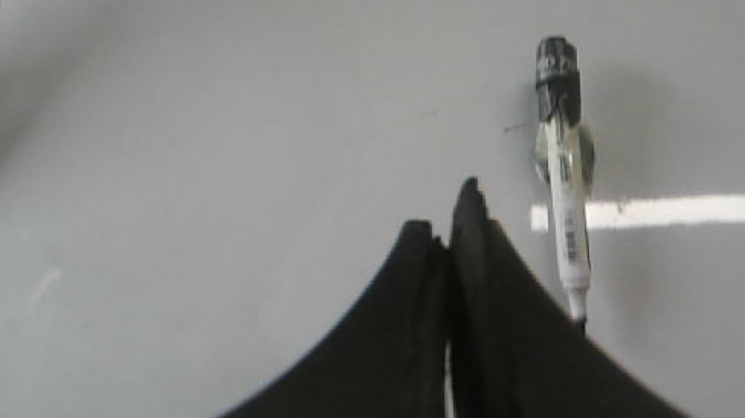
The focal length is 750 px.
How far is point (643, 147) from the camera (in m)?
0.375
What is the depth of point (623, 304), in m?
0.359
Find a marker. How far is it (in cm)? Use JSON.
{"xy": [564, 147], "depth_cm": 34.8}
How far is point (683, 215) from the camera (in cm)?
36.7
